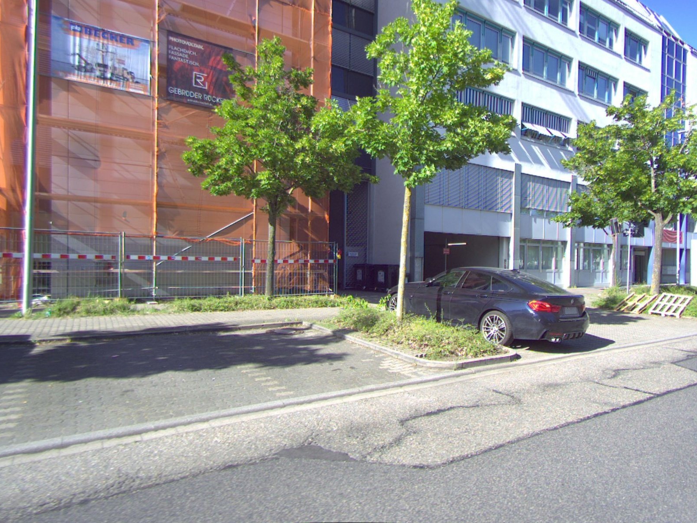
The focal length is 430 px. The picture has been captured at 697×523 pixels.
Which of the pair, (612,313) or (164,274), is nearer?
(612,313)

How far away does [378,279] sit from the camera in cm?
2018

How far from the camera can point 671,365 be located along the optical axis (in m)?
6.55

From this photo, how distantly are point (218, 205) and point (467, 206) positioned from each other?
12858mm

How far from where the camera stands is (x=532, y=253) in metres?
25.6

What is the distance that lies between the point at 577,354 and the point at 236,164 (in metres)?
8.46

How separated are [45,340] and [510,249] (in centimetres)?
2168

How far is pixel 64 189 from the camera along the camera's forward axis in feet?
41.5

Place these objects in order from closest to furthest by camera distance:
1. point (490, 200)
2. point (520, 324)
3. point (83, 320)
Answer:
point (520, 324) → point (83, 320) → point (490, 200)

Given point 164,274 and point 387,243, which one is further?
point 387,243

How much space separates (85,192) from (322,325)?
827 cm

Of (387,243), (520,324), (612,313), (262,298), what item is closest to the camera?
(520,324)

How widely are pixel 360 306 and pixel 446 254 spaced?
63.6 ft

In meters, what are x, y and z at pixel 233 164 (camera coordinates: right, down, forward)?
(-2.86, -2.32, 10.67)

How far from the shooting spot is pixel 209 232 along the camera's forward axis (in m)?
14.8

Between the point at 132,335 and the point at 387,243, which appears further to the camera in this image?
the point at 387,243

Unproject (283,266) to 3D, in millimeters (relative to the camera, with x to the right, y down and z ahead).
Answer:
(-2286, 150, 15073)

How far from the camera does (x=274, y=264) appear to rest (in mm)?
15016

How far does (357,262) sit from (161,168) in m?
10.3

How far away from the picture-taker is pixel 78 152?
11.9 m

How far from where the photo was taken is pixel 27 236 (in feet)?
30.6

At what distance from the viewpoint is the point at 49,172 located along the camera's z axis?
41.1ft

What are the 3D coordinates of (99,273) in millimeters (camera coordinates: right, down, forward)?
(-7727, 348, 13373)
